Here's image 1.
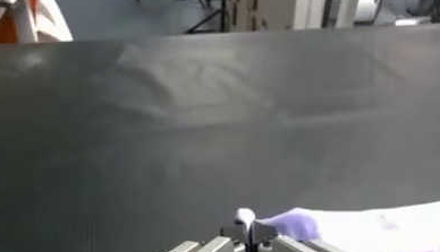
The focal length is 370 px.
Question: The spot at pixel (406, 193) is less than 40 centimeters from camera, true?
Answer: yes

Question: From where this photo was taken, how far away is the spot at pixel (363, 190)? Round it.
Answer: approximately 27 centimeters

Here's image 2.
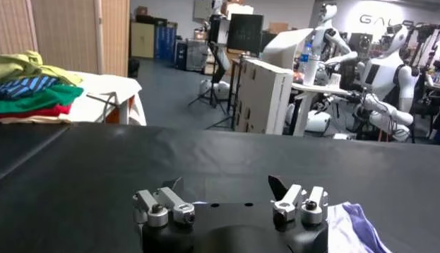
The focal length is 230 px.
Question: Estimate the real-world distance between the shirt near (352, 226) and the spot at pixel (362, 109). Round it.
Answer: approximately 211 centimeters

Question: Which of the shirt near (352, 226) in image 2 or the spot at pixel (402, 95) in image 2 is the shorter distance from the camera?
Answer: the shirt near (352, 226) in image 2

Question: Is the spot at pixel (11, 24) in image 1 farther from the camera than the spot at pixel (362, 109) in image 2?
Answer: no

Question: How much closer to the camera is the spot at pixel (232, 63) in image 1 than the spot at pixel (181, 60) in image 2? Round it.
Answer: 604 centimeters

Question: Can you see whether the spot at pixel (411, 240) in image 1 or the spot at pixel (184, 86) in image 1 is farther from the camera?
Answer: the spot at pixel (184, 86) in image 1

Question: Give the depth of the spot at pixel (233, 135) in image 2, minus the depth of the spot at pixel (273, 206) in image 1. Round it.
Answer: 37 centimeters

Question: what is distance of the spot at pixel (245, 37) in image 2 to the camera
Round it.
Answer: approximately 212 centimeters

